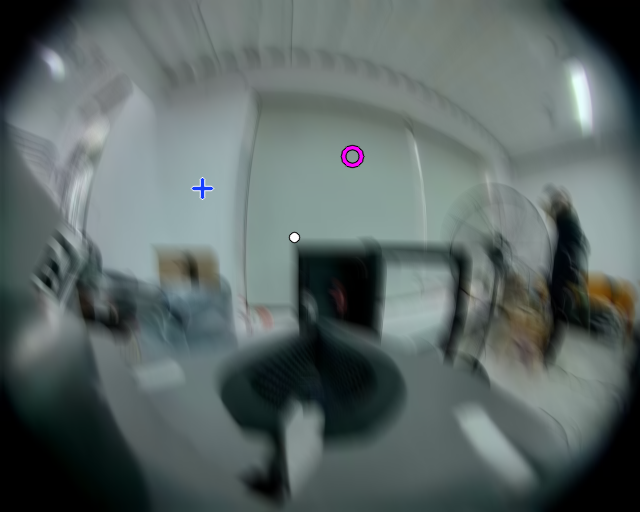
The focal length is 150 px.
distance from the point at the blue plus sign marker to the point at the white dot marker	85cm.
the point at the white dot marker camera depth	128cm.
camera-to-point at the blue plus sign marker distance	95cm.
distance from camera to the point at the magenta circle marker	131cm.
